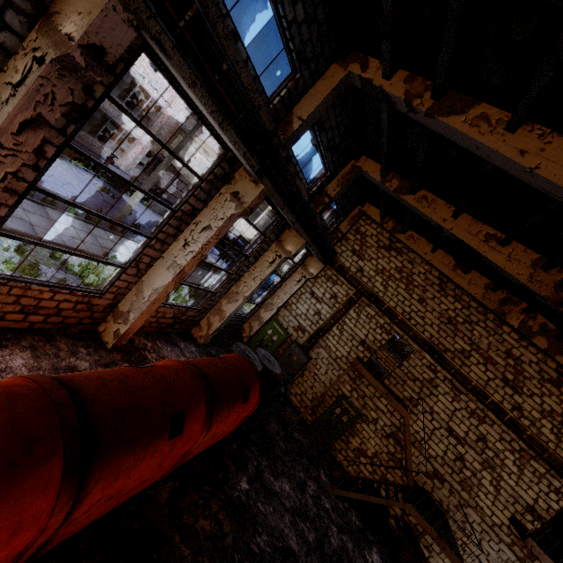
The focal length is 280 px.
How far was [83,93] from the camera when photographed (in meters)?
4.43

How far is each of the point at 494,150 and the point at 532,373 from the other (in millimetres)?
11212

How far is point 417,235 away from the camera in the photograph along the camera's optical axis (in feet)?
46.9

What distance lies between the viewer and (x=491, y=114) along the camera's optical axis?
19.4ft

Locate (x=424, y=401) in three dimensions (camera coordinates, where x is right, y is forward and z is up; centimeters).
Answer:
(671, 1322, -564)

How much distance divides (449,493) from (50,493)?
1508 cm

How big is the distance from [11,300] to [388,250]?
14709 mm

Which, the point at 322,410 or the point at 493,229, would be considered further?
the point at 322,410

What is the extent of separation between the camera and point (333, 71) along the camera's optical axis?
736 centimetres

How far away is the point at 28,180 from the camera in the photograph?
4738mm

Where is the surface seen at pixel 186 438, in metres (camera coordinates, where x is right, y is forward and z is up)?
(-1.92, 5.67, -3.16)

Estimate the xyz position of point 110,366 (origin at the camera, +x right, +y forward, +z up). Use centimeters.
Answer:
(-469, 771, -233)

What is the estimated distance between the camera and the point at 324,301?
15609 mm

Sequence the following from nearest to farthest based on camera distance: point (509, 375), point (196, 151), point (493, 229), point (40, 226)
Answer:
point (493, 229) → point (40, 226) → point (509, 375) → point (196, 151)

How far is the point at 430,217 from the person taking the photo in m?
10.2

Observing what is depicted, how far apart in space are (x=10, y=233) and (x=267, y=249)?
26.8ft

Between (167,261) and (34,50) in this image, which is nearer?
(34,50)

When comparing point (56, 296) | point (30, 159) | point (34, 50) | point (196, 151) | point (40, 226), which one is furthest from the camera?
point (196, 151)

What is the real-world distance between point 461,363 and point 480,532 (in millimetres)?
6777

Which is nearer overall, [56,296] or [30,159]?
[30,159]

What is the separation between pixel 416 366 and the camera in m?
13.6

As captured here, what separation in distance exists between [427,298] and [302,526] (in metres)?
10.8

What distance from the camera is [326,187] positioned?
11703 mm
